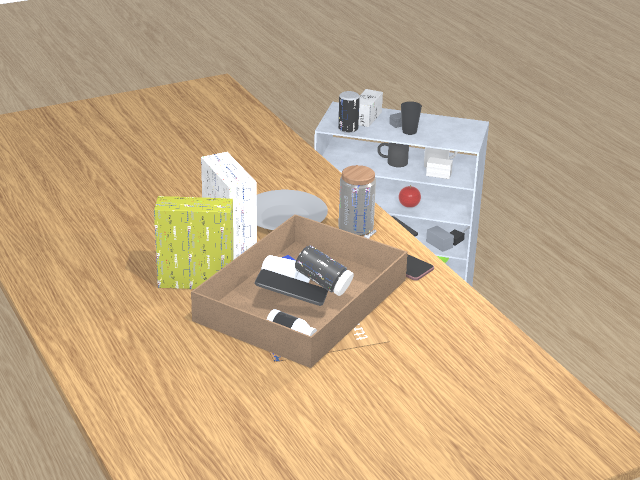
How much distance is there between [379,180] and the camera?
169.42 inches

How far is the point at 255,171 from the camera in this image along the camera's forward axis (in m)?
3.228

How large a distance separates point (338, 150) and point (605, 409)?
77.56 inches

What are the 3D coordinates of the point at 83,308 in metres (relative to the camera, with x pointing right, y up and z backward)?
(-0.511, -0.148, -2.662)

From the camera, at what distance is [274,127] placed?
136.20 inches

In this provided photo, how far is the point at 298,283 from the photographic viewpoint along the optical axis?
2.666 meters

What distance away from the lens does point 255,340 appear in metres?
2.546

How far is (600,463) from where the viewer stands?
7.434 ft

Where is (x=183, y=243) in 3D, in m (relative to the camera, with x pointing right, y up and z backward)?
(-0.296, -0.008, -2.674)

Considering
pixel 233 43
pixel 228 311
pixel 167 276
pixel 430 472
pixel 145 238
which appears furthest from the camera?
pixel 233 43

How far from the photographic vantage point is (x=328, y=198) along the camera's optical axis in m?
3.111

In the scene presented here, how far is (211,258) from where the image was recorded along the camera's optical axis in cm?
269.2

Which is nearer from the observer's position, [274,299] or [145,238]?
[274,299]

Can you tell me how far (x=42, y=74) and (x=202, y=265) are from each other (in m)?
3.618

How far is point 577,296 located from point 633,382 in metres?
0.512

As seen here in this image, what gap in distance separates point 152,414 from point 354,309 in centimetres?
49.5

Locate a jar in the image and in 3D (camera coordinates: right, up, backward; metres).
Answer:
(357,200), at (0.088, 0.093, -2.897)

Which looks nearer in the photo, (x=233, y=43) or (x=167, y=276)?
(x=167, y=276)

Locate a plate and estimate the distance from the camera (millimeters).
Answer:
(287, 205), 3063 millimeters
